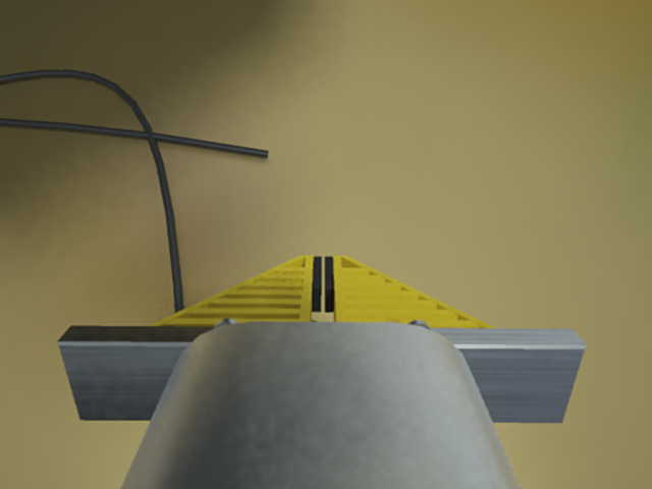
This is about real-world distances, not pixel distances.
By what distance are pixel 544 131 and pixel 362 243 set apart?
0.170 metres

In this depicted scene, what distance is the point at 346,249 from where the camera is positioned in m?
0.292

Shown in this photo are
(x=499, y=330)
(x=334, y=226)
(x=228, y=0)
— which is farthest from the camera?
(x=228, y=0)

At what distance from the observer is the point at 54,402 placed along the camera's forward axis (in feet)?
0.798

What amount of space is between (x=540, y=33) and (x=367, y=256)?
255mm

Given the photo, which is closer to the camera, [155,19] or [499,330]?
[499,330]

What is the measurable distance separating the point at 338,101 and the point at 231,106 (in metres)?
0.077

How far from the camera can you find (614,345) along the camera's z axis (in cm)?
28.4

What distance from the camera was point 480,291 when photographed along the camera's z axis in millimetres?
289

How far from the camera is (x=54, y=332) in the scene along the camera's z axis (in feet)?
0.843

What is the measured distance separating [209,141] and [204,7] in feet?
0.409

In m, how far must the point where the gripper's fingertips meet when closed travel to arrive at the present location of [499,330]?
0.056

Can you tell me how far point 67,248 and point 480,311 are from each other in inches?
9.96

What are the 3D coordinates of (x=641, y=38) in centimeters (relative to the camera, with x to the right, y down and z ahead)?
(26.8, -17.5, 39.2)

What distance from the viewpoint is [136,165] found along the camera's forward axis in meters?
0.302

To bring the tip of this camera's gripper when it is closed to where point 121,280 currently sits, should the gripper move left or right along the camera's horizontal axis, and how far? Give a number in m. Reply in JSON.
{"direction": "left", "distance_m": 0.119}

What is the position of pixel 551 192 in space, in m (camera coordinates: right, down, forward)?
(0.158, -0.037, 0.323)

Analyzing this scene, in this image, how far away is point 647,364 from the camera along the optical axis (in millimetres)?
281

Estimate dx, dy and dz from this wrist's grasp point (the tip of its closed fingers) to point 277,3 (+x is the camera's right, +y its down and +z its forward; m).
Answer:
(-0.038, -0.199, 0.238)

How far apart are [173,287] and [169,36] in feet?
0.655

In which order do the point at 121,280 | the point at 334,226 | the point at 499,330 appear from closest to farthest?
the point at 499,330 < the point at 121,280 < the point at 334,226

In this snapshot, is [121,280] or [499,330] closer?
[499,330]

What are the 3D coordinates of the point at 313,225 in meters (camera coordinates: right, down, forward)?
(-0.008, -0.012, 0.297)

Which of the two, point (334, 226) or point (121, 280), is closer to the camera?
point (121, 280)

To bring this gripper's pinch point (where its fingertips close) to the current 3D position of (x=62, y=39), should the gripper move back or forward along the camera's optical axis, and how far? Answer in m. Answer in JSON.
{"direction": "forward", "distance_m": 0.205}

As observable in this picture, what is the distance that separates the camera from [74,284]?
268mm

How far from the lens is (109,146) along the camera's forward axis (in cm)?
30.5
